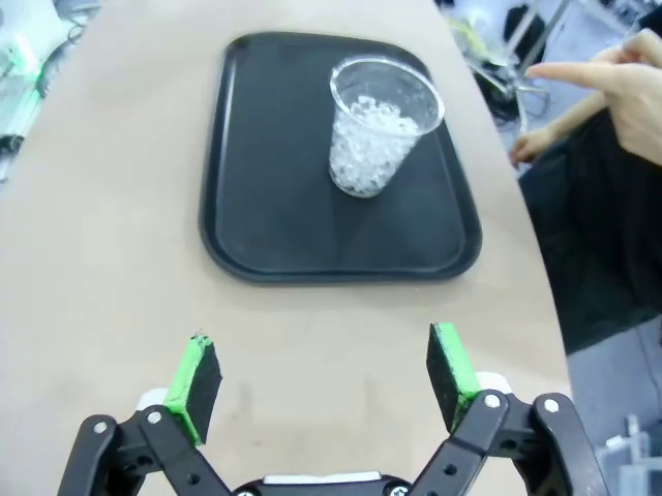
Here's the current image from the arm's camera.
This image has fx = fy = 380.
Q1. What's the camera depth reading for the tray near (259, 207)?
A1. It's roughly 34.5 cm from the lens.

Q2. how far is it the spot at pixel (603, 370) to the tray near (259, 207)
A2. It comes to 150.3 cm.

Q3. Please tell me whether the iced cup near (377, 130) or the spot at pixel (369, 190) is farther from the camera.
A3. It would be the spot at pixel (369, 190).

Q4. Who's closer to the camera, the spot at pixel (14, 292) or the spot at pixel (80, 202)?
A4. the spot at pixel (14, 292)

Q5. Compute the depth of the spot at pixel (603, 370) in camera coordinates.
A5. 118.1 cm from the camera.

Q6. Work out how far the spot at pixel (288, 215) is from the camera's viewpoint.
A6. Somewhere near 34.7 cm.

